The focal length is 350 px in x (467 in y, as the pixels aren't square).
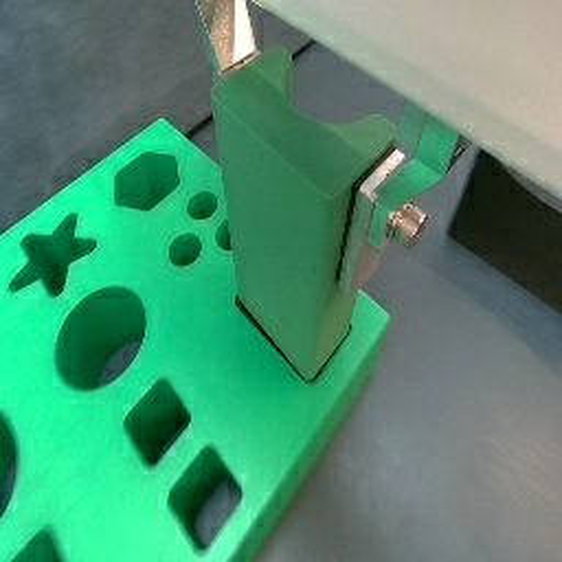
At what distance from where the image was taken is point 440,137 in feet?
0.289

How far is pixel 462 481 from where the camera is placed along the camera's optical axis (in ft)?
0.648

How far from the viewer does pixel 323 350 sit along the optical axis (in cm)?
16.4

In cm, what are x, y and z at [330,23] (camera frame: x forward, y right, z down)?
(7.8, 1.3, -4.4)

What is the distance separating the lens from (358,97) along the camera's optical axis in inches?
14.90

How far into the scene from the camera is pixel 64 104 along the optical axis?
0.297m

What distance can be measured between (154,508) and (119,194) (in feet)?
0.594

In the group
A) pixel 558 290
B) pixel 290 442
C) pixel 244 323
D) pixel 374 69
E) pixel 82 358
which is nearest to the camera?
pixel 374 69

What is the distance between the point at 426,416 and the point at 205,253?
161 mm

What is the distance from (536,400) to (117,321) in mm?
276

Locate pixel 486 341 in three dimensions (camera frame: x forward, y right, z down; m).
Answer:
(0.237, 0.147, 0.030)

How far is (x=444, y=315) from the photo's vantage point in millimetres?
248

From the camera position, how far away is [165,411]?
0.198 metres

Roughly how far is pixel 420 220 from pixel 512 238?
194mm

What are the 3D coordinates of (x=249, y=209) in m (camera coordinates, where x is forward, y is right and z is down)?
(0.139, -0.010, -0.022)

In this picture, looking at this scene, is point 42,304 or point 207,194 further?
point 207,194

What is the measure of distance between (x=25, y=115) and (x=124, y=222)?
0.437ft

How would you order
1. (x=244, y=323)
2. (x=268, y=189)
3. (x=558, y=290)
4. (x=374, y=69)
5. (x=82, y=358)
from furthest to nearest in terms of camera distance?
(x=558, y=290)
(x=82, y=358)
(x=244, y=323)
(x=268, y=189)
(x=374, y=69)

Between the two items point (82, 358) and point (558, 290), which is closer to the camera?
point (82, 358)

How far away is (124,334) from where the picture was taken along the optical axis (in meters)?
0.241

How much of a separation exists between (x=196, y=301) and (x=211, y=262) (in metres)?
0.024

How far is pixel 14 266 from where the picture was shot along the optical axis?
0.224 meters

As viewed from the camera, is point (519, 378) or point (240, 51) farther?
point (519, 378)
